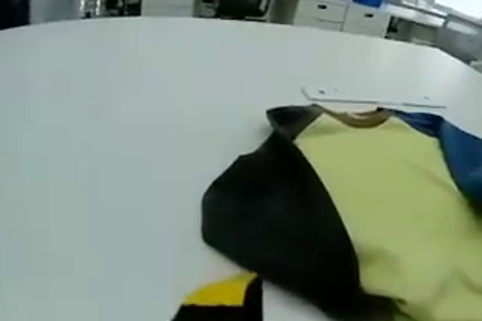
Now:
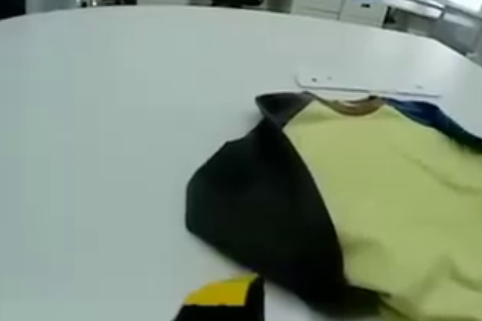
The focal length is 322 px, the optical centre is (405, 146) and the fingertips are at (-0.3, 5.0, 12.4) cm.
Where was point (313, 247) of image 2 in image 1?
[330, 257]
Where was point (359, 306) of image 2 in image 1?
[375, 314]
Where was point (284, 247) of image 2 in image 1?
[300, 257]
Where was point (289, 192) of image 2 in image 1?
[304, 204]
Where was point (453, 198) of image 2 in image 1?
[462, 208]
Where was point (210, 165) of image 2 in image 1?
[225, 178]
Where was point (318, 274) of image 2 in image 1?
[335, 283]
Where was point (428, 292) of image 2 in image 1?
[439, 299]
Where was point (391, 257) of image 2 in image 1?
[404, 266]
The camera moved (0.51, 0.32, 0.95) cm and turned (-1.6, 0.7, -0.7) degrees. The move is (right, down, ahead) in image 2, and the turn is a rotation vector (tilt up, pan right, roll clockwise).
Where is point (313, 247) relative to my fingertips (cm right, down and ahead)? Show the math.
Same point in image 1: (330, 257)
Lens distortion: small
With the camera's turn undone = (330, 257) rotated by (1.6, -0.7, 0.7) degrees = (325, 246)
Shift in x = 325 - 313 = 12 px
Pixels from centre = 325 - 405 = -80 px
Depth = (focal length * move right - pixels from centre * move ahead) / shift = (322 * 0.51 - (-80) * 0.95) / 12 = (164.22 - (-76)) / 12 = 240.22 / 12 = 20.0 cm
Right of the camera ≈ -6.1 cm
Down from the camera ≈ 6.7 cm
From the fingertips = (right, down, depth) - fingertips = (-6.1, 6.7, 20.0) - (-0.3, 5.0, 12.4) = (-5.8, 1.7, 7.6) cm
Between the fingers? no
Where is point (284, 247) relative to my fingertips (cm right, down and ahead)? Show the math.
Same point in image 1: (300, 257)
Lens distortion: too large to triangulate
Depth by eye ≈ 19.5 cm
Right of the camera ≈ -8.1 cm
Down from the camera ≈ 6.7 cm
From the fingertips = (right, down, depth) - fingertips = (-8.1, 6.7, 19.5) - (-0.3, 5.0, 12.4) = (-7.8, 1.7, 7.1) cm
Between the fingers? no
